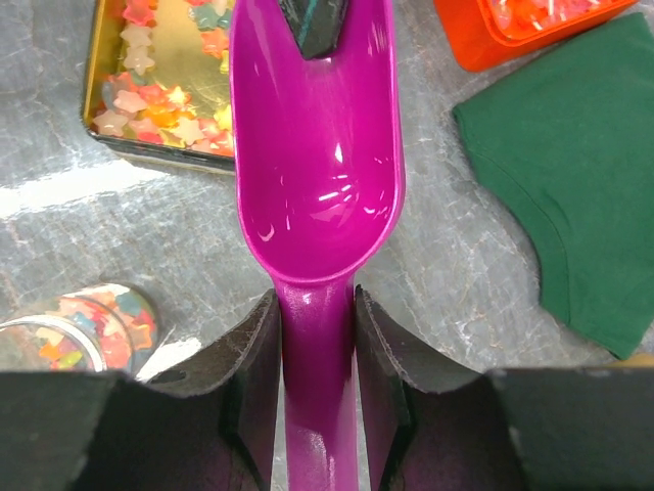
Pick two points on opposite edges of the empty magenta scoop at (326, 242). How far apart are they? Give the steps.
Physical size ≈ 4.7 cm
Opposite edges: (249, 248), (385, 239)
Apparent size = √((385 − 249)² + (248 − 239)²) = 136 px
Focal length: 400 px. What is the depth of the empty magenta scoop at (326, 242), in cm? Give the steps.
Depth = focal length × physical size ÷ apparent size = 400 × 4.7 ÷ 136 = 13.8 cm
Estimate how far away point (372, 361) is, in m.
0.096
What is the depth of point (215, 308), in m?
0.322
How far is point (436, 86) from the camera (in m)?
0.361
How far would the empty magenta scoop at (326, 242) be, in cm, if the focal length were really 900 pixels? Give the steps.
Depth = focal length × physical size ÷ apparent size = 900 × 4.7 ÷ 136 = 31.1 cm
